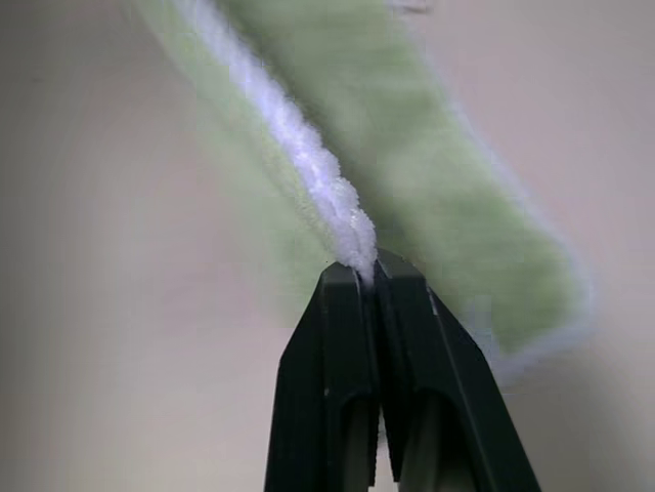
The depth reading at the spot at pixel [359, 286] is 7.5 centimeters.
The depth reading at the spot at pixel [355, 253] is 8.3 centimeters.
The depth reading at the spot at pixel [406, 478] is 6.6 centimeters.
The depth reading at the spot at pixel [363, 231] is 8.6 centimeters.
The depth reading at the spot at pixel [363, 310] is 7.1 centimeters.
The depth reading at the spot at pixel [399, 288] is 7.1 centimeters.
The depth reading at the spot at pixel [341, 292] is 7.2 centimeters.
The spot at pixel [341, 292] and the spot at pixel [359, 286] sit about 0.5 centimeters from each other.
